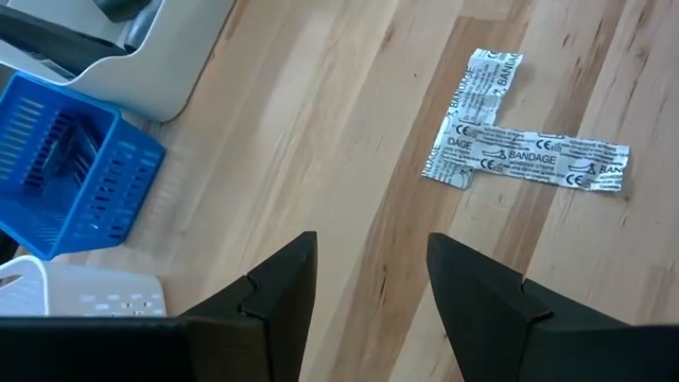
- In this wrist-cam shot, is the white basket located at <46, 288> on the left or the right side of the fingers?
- Left.
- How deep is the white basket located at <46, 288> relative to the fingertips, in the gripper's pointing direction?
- 0.051 m.
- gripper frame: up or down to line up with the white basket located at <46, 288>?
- Down.
